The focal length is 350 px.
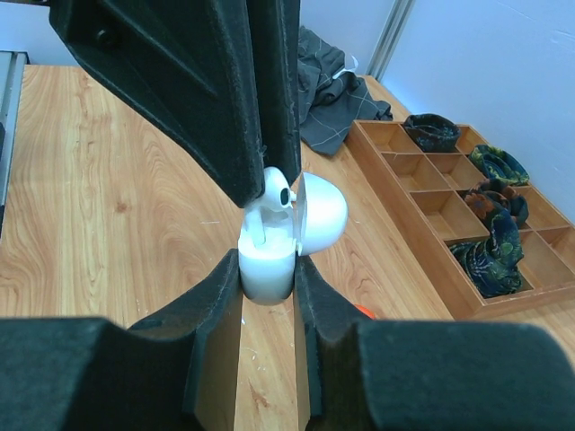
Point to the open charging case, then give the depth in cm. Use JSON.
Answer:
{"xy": [266, 284], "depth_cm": 11.9}

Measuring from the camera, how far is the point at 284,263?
0.386 ft

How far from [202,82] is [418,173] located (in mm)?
527

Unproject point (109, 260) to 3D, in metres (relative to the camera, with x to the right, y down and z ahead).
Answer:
(-0.183, 0.050, 0.361)

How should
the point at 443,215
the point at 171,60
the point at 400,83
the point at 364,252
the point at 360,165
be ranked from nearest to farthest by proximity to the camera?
the point at 171,60 → the point at 364,252 → the point at 443,215 → the point at 360,165 → the point at 400,83

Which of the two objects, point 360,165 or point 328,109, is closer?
point 360,165

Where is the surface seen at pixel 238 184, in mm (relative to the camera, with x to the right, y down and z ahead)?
(-15, -9, 115)

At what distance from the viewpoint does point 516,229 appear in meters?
0.402

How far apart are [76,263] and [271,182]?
317mm

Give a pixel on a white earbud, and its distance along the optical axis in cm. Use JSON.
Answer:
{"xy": [275, 193], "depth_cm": 11.8}

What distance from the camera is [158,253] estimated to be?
1.248 feet

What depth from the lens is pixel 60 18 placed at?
0.106 m

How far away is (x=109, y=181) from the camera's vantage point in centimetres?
43.4

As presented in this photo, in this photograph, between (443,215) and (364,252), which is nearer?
(364,252)

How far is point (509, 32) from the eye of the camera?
58.1 centimetres

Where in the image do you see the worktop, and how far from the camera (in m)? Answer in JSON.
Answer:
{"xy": [117, 206], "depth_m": 0.410}

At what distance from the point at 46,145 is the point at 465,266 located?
54.7 cm

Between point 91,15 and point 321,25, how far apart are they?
0.735 m

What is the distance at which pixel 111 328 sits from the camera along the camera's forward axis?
41 millimetres

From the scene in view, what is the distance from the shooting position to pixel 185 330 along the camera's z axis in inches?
2.68
